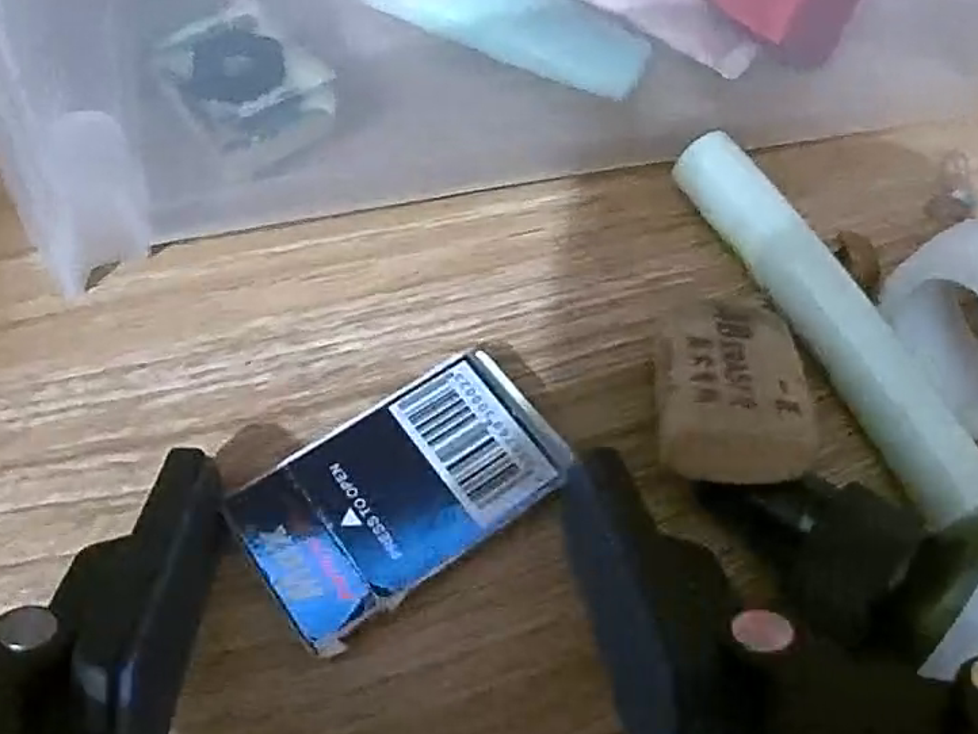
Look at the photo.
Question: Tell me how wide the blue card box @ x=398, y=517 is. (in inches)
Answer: The estimated width of the blue card box @ x=398, y=517 is 1.1 in.

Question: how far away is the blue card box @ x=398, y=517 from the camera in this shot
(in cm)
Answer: Seen from the camera, the blue card box @ x=398, y=517 lies at a depth of 12.0 cm.

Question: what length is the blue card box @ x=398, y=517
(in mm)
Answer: At its longest, the blue card box @ x=398, y=517 measures roughly 50 mm.

